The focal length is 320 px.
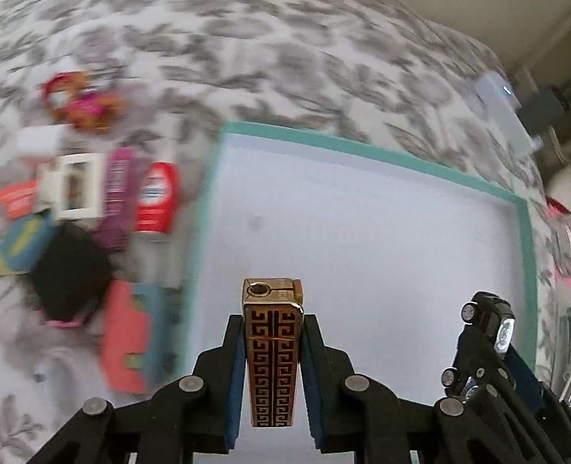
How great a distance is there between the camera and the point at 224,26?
0.277 meters

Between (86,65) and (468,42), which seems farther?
(468,42)

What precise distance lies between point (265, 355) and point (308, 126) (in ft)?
0.656

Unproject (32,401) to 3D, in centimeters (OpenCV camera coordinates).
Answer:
(-18.8, 12.5, 15.1)

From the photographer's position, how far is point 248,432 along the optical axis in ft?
0.584

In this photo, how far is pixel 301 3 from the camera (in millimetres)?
313

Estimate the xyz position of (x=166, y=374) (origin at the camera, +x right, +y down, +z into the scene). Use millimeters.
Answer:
(-77, 93, 180)

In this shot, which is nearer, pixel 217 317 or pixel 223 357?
pixel 223 357

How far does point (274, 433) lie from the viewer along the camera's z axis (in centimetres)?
18.1

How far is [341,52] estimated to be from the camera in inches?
11.57

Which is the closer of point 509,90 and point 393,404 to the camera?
point 393,404

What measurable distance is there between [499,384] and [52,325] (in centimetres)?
27.5

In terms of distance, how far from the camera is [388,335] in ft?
0.701

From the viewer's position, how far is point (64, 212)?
0.170m

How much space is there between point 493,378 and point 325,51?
317 millimetres

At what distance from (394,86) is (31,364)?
0.415m

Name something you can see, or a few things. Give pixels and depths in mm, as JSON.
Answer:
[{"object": "teal-rimmed tray", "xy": [526, 250], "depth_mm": 242}]

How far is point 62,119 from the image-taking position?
0.219 metres
